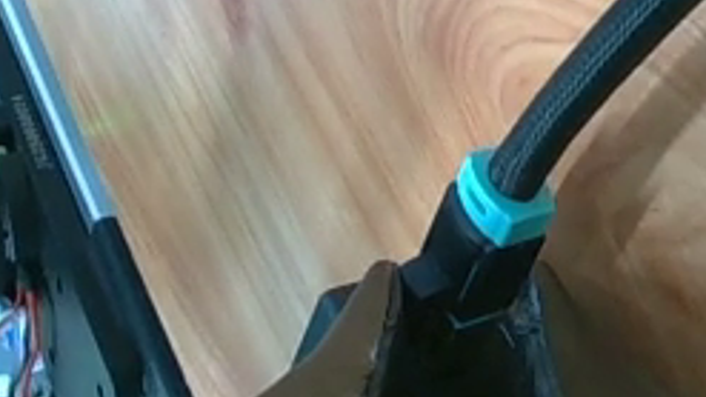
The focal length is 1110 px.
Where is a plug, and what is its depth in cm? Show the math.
Position in the image: (493, 229)
Endpoints: (436, 218), (531, 271)
Apparent size = sqrt((531 - 436)^2 + (271 - 218)^2) = 109 px
Physical size ≈ 1.3 cm
Depth = focal length * physical size / apparent size = 1110 * 1.3 / 109 = 13.2 cm
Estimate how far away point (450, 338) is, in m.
0.142
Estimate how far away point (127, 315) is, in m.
0.319
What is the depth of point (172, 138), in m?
0.269
